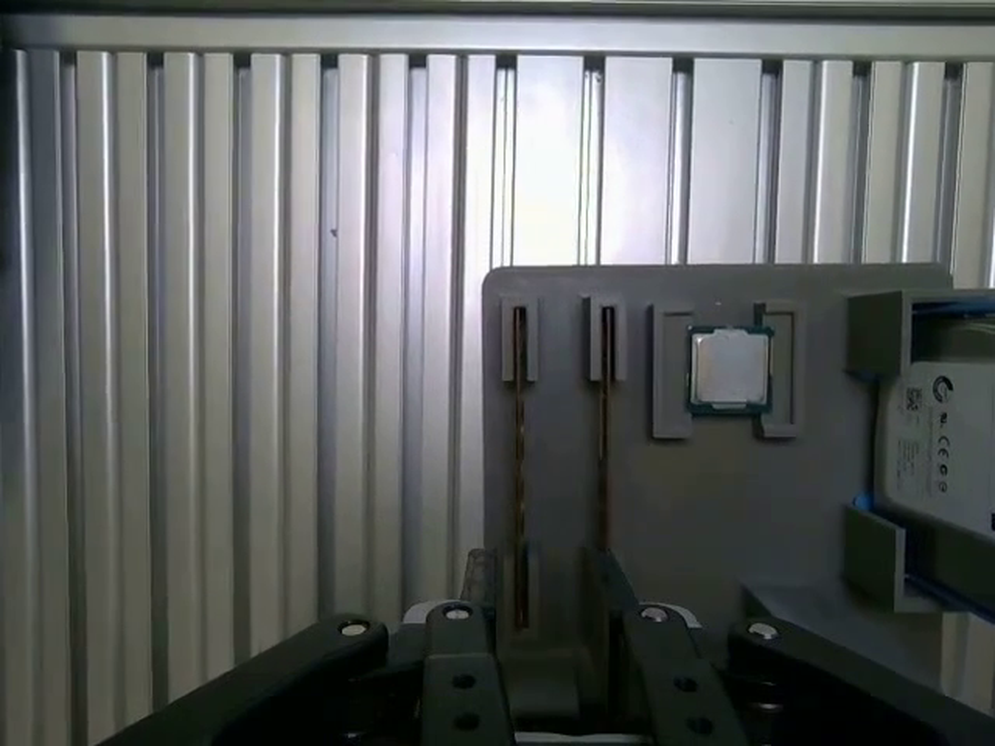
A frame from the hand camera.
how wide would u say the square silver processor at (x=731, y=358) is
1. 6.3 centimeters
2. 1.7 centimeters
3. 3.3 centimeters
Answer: 3
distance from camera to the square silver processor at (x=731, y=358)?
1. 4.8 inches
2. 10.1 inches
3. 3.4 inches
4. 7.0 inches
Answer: 2
